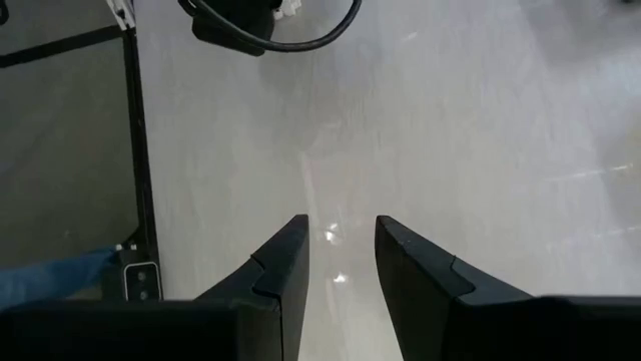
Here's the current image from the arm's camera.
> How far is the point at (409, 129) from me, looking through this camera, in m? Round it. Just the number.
0.32
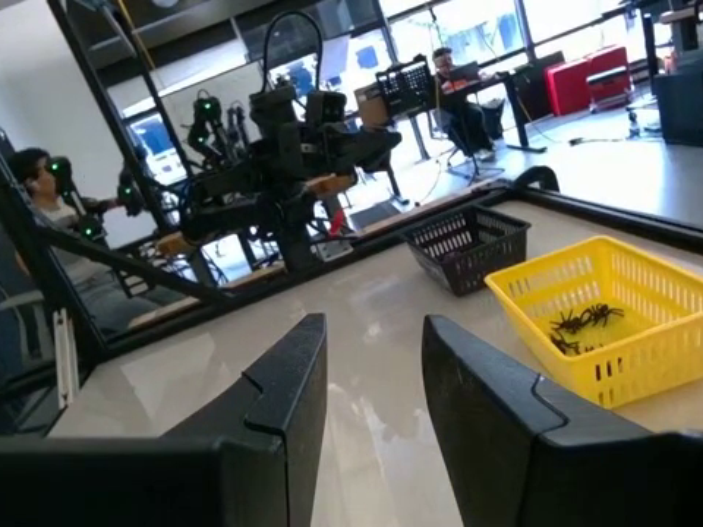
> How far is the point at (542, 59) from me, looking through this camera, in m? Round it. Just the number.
4.08
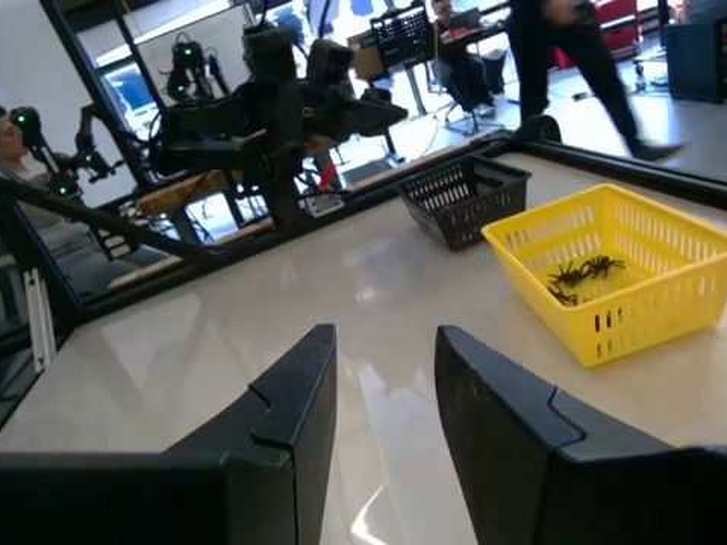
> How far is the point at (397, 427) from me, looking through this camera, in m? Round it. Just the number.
0.33
